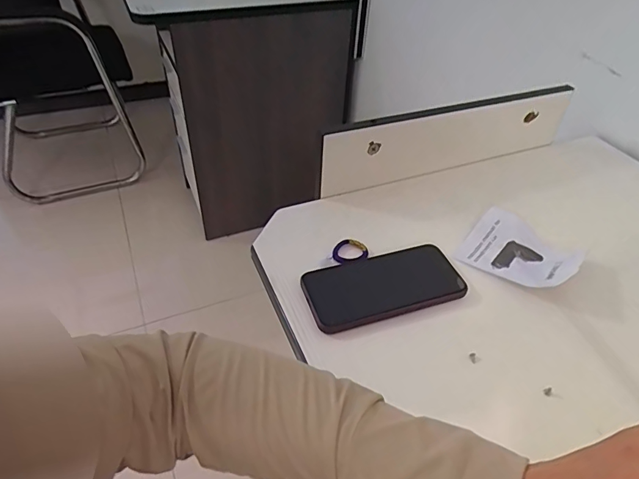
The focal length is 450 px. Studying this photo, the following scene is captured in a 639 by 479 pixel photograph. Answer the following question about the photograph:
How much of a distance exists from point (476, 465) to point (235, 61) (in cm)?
112.9

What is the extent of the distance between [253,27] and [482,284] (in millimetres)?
849

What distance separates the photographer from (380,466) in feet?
0.77

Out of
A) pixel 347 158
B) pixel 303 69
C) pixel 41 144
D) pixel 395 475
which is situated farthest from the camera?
pixel 41 144

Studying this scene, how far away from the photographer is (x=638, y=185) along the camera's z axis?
2.014ft

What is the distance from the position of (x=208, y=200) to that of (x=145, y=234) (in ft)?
1.22

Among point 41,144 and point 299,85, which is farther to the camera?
point 41,144

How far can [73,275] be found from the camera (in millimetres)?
1868

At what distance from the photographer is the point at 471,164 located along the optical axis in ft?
2.09

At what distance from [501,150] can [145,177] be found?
149.0 centimetres

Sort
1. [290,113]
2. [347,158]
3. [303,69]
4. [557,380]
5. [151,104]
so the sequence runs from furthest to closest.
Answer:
[151,104]
[290,113]
[303,69]
[347,158]
[557,380]

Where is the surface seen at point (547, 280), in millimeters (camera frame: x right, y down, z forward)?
(242, 44, 474)

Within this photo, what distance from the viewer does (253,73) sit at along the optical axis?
1.25m

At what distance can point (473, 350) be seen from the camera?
41.8 cm

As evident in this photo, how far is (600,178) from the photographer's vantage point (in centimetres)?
61.2

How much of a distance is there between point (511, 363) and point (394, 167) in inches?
11.70

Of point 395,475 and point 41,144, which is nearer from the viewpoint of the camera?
point 395,475

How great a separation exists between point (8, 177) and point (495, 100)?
202.2 centimetres

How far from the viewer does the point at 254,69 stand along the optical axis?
1.24m

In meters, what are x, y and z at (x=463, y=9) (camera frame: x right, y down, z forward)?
(0.366, -0.582, 1.131)

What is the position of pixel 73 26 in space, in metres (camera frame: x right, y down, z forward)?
(-0.843, -0.730, 1.532)

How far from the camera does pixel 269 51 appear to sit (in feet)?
3.85
